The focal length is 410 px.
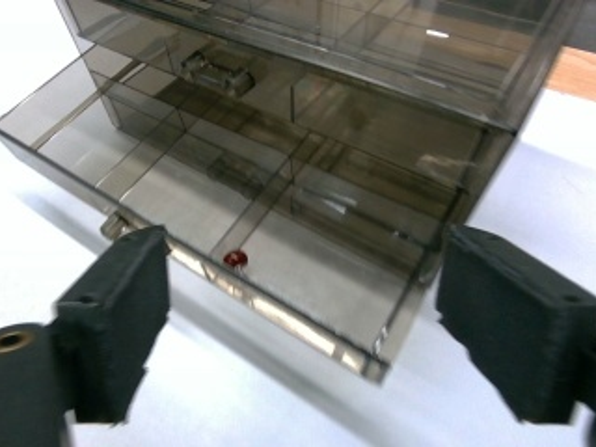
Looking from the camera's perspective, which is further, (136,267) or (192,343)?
(192,343)

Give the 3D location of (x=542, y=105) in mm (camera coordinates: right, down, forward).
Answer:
(166, -81, 287)

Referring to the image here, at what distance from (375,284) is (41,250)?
189 mm

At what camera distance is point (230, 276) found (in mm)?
146

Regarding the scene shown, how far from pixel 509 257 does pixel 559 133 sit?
23.5cm

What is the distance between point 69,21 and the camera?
0.22 meters

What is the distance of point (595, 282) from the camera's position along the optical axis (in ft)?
0.69

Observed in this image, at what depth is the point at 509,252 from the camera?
0.09 meters

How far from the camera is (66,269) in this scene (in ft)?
0.71

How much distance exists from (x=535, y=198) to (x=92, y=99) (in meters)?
0.27

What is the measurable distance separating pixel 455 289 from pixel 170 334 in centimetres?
14.7

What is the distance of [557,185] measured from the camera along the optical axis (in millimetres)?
246

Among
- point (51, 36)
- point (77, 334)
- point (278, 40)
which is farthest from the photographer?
point (51, 36)

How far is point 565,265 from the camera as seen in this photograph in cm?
21.5

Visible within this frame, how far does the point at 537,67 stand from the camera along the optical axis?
14.1 centimetres

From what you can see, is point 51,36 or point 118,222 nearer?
point 118,222

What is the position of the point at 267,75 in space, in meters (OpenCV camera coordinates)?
(-0.013, -0.060, 0.163)
